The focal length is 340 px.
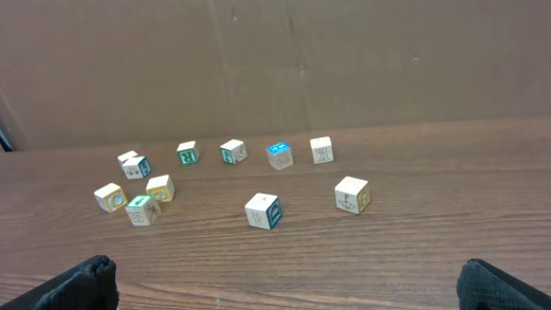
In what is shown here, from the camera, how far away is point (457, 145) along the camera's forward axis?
49.4cm

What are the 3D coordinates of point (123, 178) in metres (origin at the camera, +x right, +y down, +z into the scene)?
(-0.272, 0.042, 0.632)

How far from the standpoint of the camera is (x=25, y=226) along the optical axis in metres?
0.544

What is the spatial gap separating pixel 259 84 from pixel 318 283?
0.415 metres

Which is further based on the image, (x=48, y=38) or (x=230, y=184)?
(x=48, y=38)

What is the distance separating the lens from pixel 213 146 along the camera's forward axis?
68.0 cm

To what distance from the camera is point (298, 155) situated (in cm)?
57.1

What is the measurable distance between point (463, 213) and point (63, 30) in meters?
0.813

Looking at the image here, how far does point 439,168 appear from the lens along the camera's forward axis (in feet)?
1.477

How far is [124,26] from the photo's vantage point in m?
0.681

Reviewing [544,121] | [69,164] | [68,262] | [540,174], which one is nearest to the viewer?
[540,174]

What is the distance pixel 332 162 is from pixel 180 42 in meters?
0.373

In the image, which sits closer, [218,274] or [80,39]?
[218,274]

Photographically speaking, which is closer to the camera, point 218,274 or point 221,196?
point 218,274

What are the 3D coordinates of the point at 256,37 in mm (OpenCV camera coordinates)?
(-33, -207, 606)

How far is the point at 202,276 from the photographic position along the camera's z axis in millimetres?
367

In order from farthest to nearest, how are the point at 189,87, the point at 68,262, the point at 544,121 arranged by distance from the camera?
the point at 189,87 → the point at 544,121 → the point at 68,262

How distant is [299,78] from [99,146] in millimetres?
511

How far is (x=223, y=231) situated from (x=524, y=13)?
0.520 meters

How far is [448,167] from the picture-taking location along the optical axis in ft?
1.469

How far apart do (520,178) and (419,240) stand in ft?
0.553

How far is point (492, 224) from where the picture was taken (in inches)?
13.40

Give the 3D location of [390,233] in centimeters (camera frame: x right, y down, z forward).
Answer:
(12.4, 8.4, 36.2)
